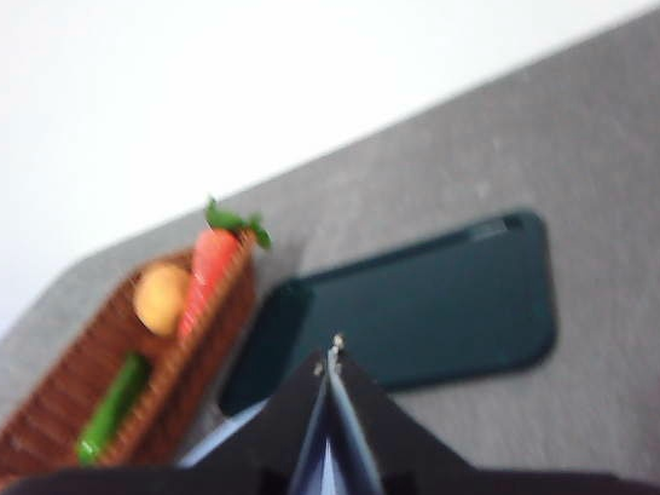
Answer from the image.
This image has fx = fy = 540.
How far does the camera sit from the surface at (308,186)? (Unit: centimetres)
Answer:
75.0cm.
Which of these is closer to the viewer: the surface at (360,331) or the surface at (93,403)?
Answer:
The surface at (360,331).
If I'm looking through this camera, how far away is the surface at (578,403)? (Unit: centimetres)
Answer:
28.9cm.
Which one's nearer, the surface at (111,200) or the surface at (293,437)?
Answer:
The surface at (293,437).
